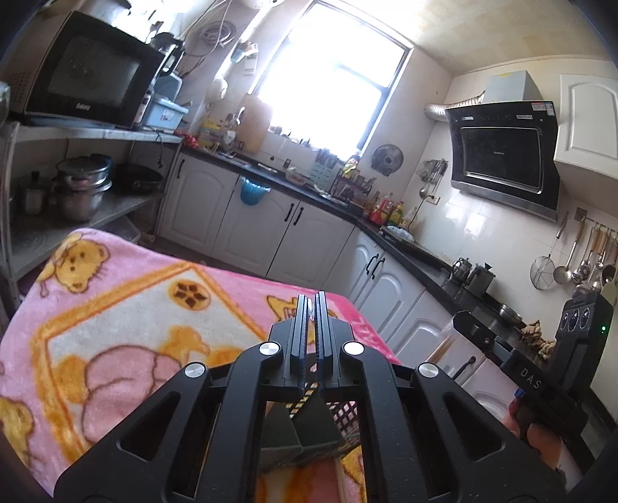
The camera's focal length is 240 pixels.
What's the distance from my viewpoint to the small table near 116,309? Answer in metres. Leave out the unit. 0.28
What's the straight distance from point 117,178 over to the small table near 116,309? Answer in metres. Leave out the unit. 1.05
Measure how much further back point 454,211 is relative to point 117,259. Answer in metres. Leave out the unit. 1.08
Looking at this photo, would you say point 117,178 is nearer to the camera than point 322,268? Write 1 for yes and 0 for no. 1
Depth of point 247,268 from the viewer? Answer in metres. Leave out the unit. 1.59
